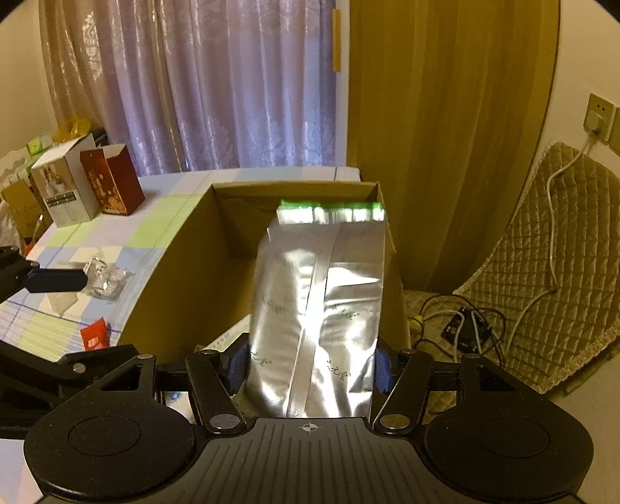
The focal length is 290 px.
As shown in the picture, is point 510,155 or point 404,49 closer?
point 404,49

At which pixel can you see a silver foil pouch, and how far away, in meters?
(317, 309), 0.126 meters

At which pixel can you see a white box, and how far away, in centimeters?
(66,189), 45.9 centimeters

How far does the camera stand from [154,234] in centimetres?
48.0

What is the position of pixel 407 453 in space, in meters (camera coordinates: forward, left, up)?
(0.048, -0.020, -0.037)

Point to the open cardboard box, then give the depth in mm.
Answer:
(194, 249), 306 mm

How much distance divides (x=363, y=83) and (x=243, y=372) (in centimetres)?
57.1

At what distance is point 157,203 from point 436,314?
0.72m

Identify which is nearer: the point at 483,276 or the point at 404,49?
the point at 404,49

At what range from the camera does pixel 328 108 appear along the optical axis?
4.072 feet

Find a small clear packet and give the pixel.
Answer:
(106, 279)

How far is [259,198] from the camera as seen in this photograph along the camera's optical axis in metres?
0.34

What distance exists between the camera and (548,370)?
383 millimetres

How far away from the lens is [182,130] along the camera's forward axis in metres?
1.30

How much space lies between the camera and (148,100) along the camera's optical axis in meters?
1.13

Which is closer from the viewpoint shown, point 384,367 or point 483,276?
point 384,367

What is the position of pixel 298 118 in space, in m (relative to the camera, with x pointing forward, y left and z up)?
(1.295, 0.051, 0.738)

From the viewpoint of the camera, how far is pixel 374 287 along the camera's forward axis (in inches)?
5.04

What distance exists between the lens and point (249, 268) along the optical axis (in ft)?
1.33

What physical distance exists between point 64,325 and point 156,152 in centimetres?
134.0

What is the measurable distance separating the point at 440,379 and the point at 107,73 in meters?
1.85

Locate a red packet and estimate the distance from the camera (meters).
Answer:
[95,335], 0.311 meters

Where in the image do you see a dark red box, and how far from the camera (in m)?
(114,186), 0.472 m
